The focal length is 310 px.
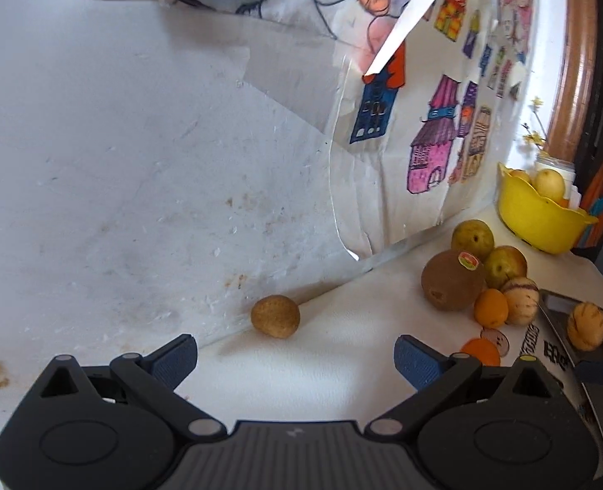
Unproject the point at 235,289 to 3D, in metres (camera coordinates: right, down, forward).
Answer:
(-0.039, 0.026, 0.177)

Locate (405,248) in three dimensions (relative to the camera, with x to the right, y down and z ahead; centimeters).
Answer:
(10.8, 0.3, 30.9)

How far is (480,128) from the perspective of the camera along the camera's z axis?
1.055 ft

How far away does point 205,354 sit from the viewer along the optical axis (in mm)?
166

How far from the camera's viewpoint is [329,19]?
0.125 m

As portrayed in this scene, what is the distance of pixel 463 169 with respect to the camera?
0.321 m

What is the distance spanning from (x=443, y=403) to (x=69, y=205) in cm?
13.7

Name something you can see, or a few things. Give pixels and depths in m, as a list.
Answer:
- counter (334, 374): 0.174 m
- small brown fruit (276, 315): 0.177 m

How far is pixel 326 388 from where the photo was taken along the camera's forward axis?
0.164 m

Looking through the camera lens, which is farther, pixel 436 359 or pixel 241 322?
pixel 241 322

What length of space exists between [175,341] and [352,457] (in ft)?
0.310

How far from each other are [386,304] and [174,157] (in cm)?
19.3

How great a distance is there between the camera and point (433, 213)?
0.975ft

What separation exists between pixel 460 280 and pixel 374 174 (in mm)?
111

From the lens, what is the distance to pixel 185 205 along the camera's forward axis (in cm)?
12.9

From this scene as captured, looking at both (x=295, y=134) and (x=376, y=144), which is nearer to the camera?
(x=295, y=134)

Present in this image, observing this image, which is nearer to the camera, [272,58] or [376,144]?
[272,58]

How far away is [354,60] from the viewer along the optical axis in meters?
0.149
